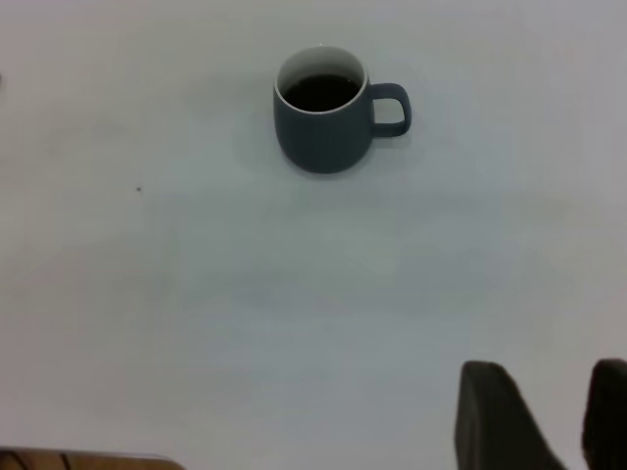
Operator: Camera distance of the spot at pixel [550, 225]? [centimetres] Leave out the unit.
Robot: 54.3
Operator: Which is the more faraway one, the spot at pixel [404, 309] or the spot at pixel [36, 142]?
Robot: spot at pixel [36, 142]
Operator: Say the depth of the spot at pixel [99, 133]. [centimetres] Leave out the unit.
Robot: 62.0
